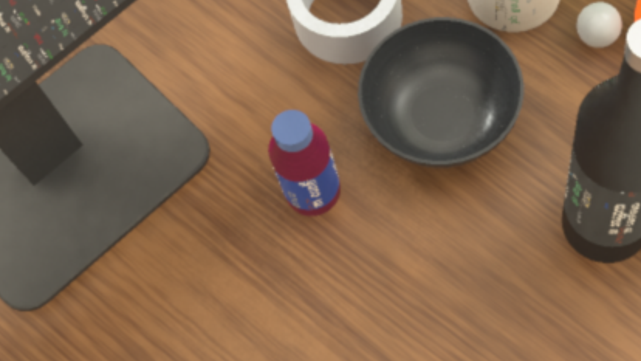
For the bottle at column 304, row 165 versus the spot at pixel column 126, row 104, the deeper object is the spot at pixel column 126, row 104.
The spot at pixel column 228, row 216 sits 102 centimeters from the camera.
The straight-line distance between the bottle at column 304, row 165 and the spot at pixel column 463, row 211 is 16 centimeters.
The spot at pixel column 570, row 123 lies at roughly 101 centimeters from the camera.
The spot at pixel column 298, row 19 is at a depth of 104 centimeters.
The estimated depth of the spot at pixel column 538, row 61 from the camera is 104 centimeters.
